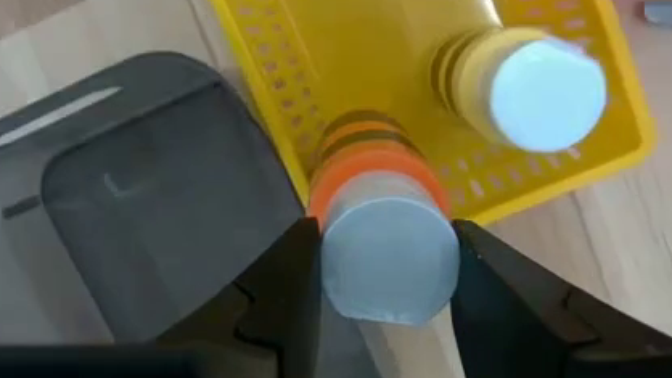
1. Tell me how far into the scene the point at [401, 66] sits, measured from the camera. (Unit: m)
0.218 m
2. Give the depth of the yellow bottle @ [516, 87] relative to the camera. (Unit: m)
0.120 m
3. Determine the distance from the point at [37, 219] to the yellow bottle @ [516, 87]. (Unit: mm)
228 mm
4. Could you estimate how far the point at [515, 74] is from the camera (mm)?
120 mm
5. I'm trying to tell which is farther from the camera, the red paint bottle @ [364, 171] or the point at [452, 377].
the point at [452, 377]
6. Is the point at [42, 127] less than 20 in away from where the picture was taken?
yes
